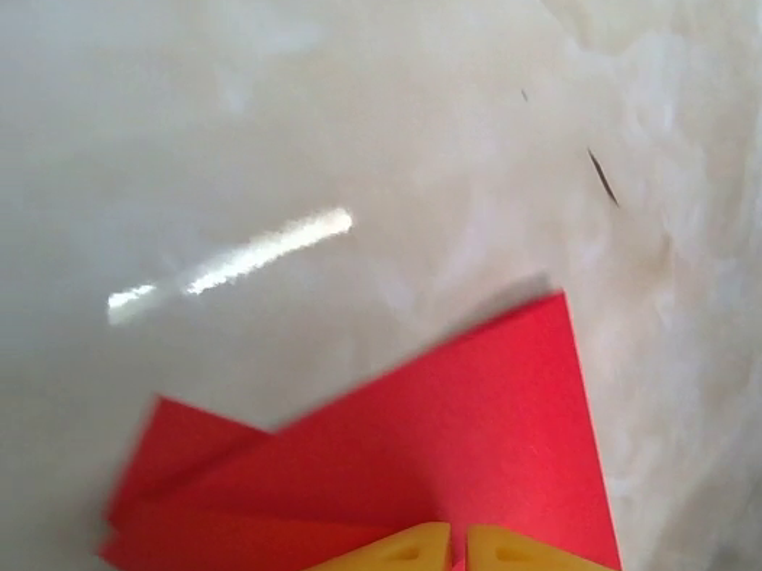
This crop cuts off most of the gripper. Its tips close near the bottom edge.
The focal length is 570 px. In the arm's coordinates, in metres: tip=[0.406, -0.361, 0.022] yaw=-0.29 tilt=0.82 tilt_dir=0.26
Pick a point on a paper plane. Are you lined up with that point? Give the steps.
Paper plane: pixel (435, 425)
Going straight down, the gripper lands at: (442, 542)
Error right in the picture ≈ -0.003 m
Error up in the picture ≈ 0.021 m
Picture right, in the arm's axes = (cos(yaw), sin(yaw)) = (cos(-0.29), sin(-0.29)) = (0.958, -0.286)
Picture up, in the arm's axes = (-sin(yaw), cos(yaw)) = (0.286, 0.958)
Move = error right × picture right + error up × picture up = -0.003 × (0.958, -0.286) + 0.021 × (0.286, 0.958) = (0.003, 0.021) m
New position = tip + move = (0.406, -0.361) + (0.003, 0.021) = (0.409, -0.340) m
Length of the move = √(0.003² + 0.021²) = 0.021 m
Lined up (within 0.02 m)? 0.021 ≥ 0.02, so no
